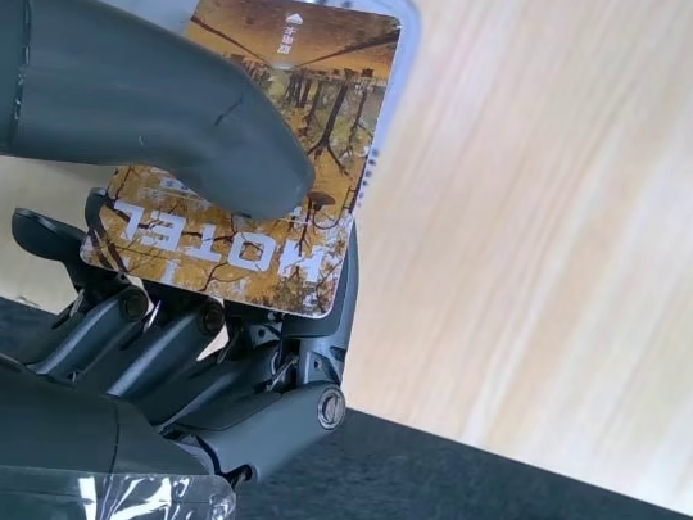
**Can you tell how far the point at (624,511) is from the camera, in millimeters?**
1457 mm

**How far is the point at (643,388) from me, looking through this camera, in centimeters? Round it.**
30 cm

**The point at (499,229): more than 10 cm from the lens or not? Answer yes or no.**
Yes

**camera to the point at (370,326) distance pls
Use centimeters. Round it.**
23 cm

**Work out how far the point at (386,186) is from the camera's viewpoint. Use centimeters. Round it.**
23 cm

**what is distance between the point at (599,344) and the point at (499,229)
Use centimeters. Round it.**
9 cm

